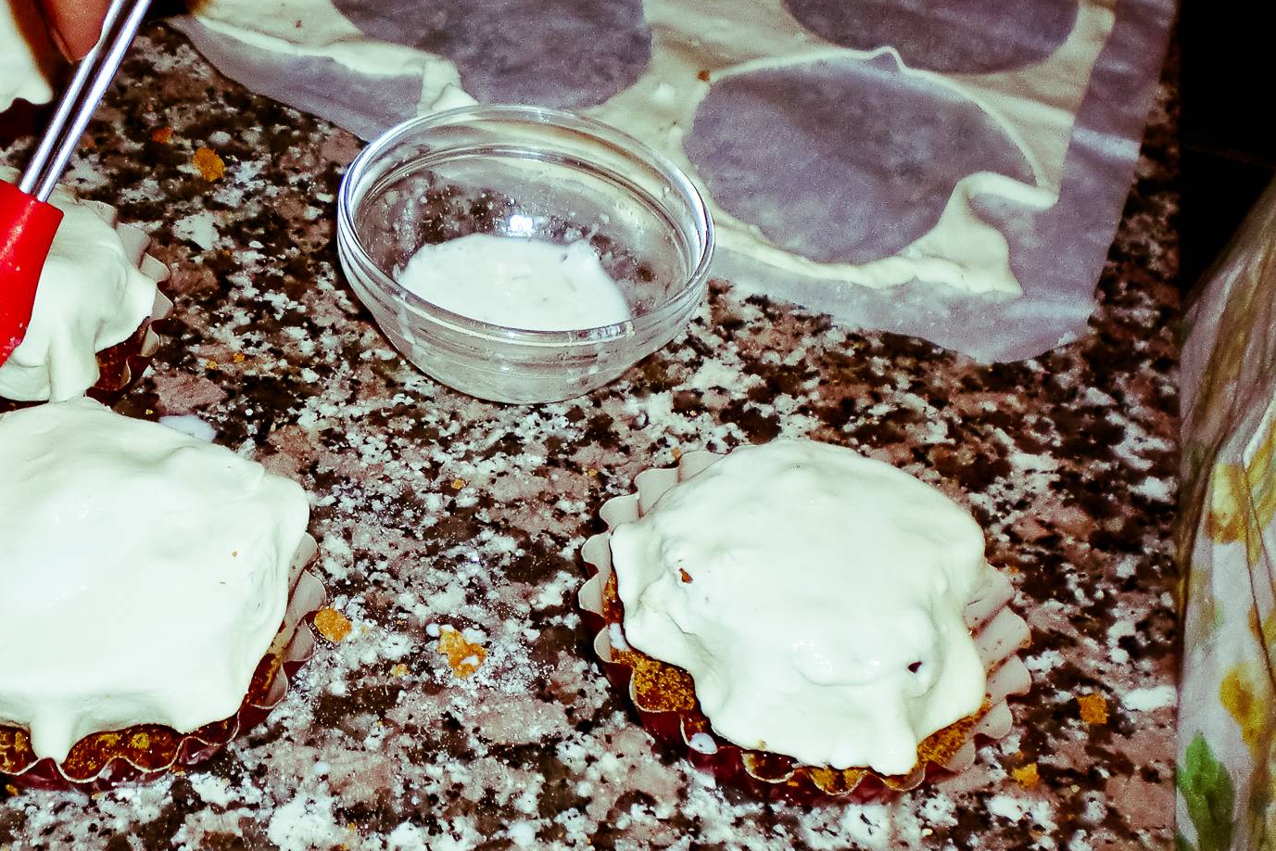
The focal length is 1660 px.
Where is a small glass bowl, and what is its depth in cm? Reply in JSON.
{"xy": [524, 200], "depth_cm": 36.7}
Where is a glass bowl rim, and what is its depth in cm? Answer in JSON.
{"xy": [531, 119], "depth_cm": 36.3}
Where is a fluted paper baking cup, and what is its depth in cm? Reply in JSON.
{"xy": [94, 747], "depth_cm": 27.1}
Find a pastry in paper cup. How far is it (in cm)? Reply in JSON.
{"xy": [103, 628], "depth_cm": 26.3}
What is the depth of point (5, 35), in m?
0.35
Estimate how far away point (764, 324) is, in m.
0.36
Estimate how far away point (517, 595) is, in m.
0.31
